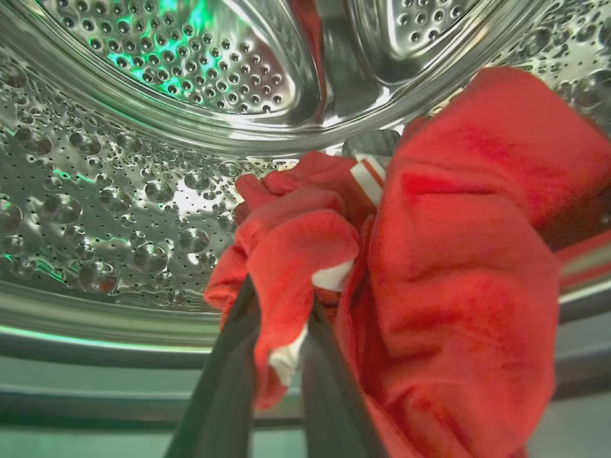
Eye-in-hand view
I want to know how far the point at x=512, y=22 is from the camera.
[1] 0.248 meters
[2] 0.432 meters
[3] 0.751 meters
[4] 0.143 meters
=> 1
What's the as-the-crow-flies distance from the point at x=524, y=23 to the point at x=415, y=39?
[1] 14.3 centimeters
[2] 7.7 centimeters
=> 2
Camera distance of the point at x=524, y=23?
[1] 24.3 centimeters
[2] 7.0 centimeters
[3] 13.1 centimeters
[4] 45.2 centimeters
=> 1
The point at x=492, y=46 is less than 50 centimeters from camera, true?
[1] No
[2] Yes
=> 2
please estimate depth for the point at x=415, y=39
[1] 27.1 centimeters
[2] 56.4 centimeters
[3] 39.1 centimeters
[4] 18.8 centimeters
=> 1
